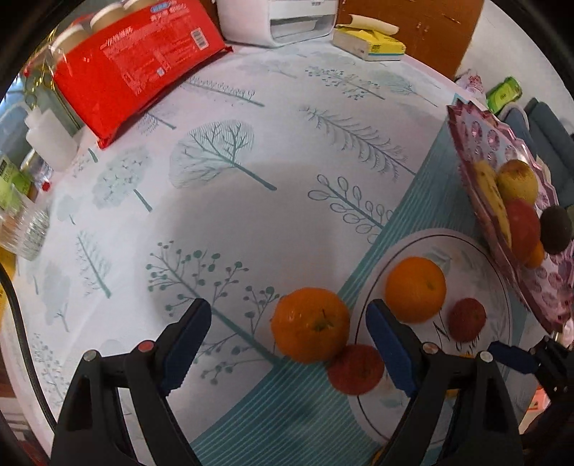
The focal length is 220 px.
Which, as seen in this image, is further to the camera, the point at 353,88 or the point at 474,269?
the point at 353,88

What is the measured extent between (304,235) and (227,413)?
0.464ft

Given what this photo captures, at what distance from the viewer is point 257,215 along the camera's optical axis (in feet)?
0.549

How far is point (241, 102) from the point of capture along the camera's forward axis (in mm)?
225

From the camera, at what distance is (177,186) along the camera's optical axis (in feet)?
0.585

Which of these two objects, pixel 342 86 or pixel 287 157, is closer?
pixel 287 157

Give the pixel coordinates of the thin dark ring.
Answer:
(502, 297)

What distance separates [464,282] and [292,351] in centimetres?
16.4

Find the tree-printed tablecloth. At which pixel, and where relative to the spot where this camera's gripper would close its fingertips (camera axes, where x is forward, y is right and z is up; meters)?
(222,222), offset (0.035, -0.048, 0.050)

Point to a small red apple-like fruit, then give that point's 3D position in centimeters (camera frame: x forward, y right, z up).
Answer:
[354, 369], at (10.4, 3.9, -7.1)

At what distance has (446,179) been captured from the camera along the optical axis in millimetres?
190

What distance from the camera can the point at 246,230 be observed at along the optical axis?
16.3 centimetres

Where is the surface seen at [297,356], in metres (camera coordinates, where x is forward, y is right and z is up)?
(0.106, 0.006, -0.060)

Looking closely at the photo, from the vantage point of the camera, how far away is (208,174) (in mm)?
183

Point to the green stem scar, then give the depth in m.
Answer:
(323, 326), 0.105 m

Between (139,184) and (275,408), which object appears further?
(139,184)

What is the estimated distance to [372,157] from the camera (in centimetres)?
19.4

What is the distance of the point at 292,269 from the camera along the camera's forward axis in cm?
15.3

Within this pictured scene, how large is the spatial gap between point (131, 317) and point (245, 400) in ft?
0.349

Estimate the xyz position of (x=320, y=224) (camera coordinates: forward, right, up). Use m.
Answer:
(0.166, 0.026, 0.014)

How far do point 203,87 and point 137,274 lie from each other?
27.0 centimetres
